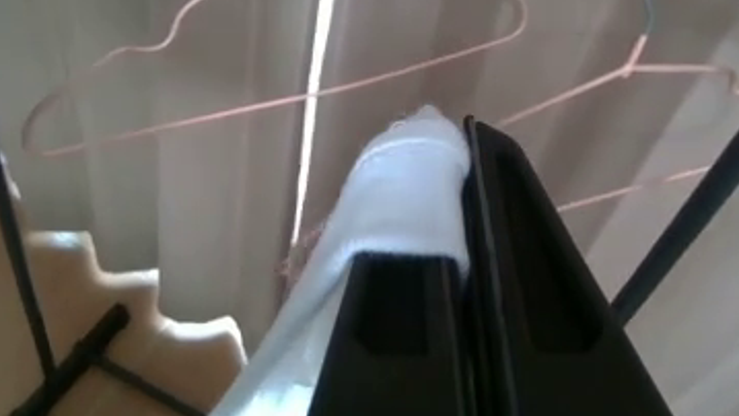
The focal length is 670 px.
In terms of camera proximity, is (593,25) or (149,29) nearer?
(593,25)

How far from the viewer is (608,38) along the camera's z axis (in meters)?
0.665

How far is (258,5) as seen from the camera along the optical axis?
84.0 cm

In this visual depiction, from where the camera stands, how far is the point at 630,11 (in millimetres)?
634

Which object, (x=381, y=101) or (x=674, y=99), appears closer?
(x=674, y=99)

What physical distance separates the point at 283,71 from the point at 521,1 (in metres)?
0.340

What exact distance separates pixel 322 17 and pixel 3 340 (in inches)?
40.53

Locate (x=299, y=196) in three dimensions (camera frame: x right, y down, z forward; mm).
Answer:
(-105, -18, 1020)

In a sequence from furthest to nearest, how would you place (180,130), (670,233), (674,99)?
(180,130) > (674,99) > (670,233)

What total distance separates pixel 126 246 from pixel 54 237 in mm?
244

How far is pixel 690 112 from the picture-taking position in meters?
0.657

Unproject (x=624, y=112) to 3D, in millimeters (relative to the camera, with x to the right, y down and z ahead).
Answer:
(273, -102, 702)

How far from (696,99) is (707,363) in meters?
0.421

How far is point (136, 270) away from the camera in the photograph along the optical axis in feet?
4.913

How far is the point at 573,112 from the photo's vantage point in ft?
2.449

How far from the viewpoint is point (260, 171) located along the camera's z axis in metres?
1.038

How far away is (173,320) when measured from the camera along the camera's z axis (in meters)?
1.456

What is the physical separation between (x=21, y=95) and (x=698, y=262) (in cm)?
116.0

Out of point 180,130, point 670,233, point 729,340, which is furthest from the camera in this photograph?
point 180,130

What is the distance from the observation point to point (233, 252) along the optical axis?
125.8 centimetres

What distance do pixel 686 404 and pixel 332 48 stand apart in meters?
0.706

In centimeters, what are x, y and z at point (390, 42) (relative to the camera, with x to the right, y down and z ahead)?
(2.4, -19.6, 78.6)

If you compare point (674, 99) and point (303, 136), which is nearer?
point (674, 99)
